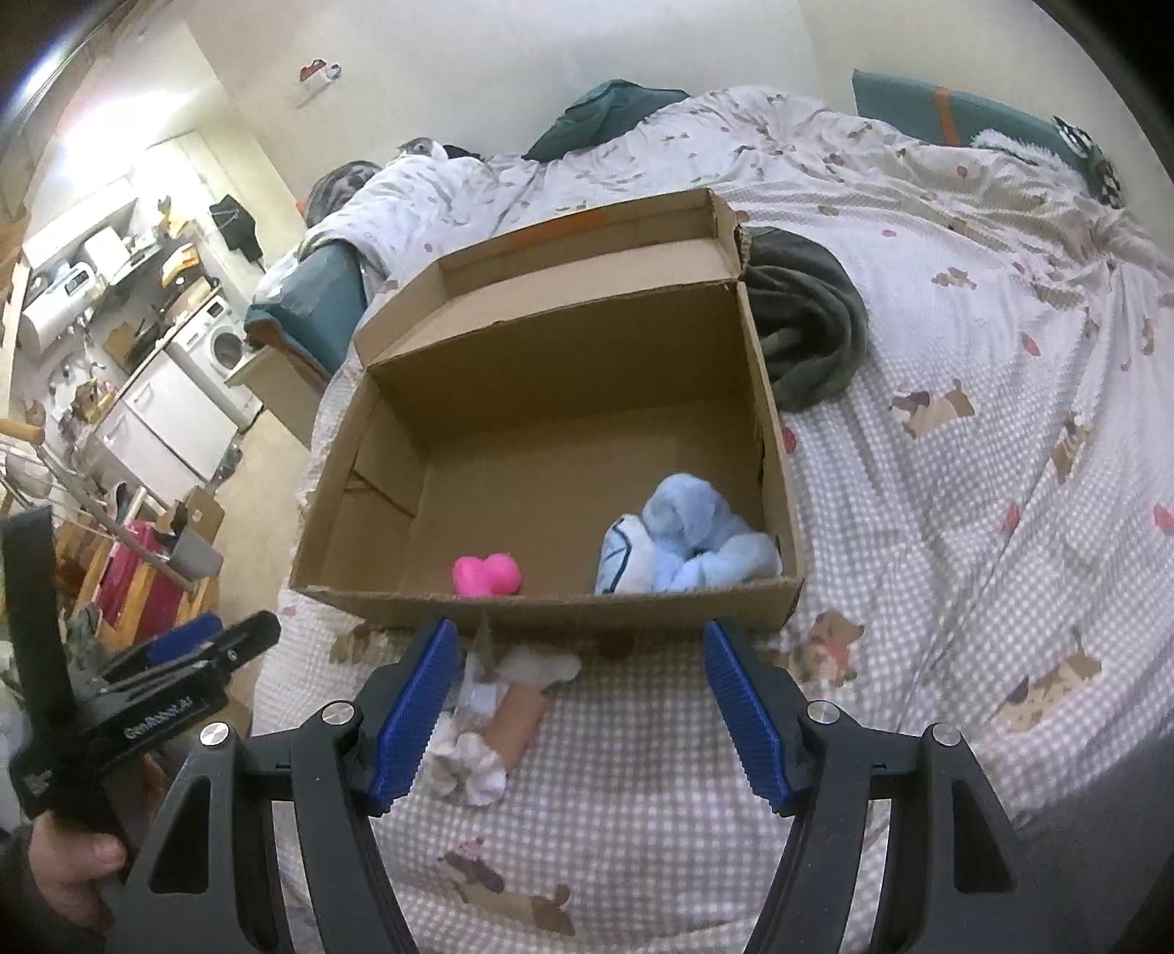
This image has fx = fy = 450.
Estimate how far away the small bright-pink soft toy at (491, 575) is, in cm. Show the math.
Real size ~ 4.5 cm
Edge pixels: (452, 579), (520, 573)
Size in pixels = sqrt((520 - 452)**2 + (579 - 573)**2) = 68 px
Depth = focal length * real size / size in pixels = 450 * 4.5 / 68 = 29.8 cm
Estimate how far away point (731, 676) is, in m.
0.093
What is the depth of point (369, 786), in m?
0.062
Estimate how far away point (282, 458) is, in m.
1.792
